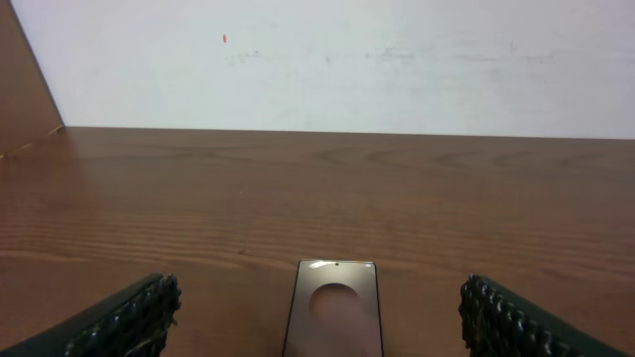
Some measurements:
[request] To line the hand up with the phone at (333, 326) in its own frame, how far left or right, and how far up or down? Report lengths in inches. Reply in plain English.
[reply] The alignment correction needed for the phone at (333, 326) in the end effector's frame is 0.5 inches to the right and 6.2 inches down.
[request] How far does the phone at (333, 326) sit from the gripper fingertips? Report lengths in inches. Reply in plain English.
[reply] Measured at the fingertips, my distance to the phone at (333, 326) is 7.7 inches.
